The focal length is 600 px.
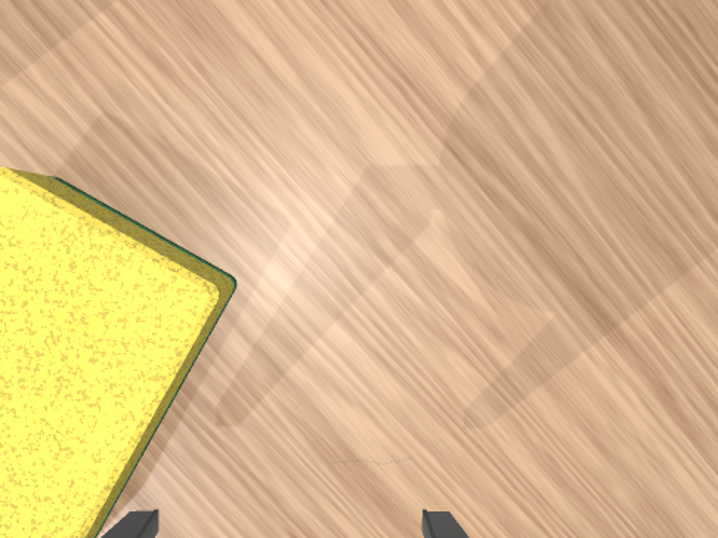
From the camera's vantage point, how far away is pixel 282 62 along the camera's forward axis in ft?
0.574

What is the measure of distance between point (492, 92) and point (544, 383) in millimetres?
89

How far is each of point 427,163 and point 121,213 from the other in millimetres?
91

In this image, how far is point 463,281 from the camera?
7.14 inches

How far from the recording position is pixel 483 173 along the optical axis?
0.589 feet

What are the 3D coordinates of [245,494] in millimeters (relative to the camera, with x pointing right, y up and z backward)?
(-35, -70, -183)

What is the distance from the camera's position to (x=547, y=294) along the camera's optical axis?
18.3cm

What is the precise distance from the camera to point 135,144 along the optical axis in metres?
0.175

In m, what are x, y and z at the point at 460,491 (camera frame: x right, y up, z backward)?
(0.032, -0.070, -0.186)

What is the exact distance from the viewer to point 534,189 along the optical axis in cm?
18.1

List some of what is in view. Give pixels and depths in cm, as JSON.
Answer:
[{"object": "sponge", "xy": [37, 377], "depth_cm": 14.6}]

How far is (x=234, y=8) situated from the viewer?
173 mm

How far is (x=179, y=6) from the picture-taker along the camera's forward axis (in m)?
0.173

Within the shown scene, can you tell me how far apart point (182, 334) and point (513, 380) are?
100mm
